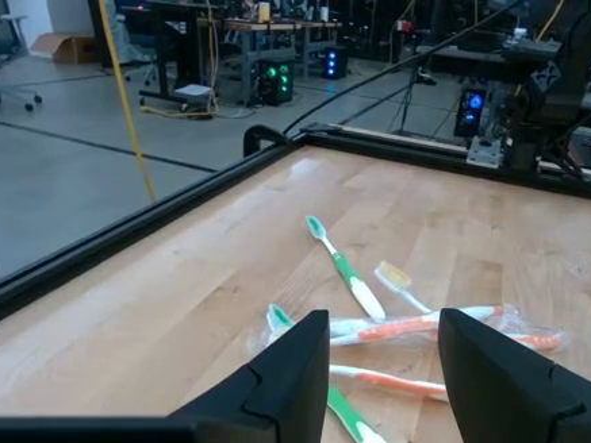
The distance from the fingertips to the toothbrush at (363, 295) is 10.7 inches.
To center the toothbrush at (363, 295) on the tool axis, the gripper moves 0.3 inches to the right and 4.4 inches down.
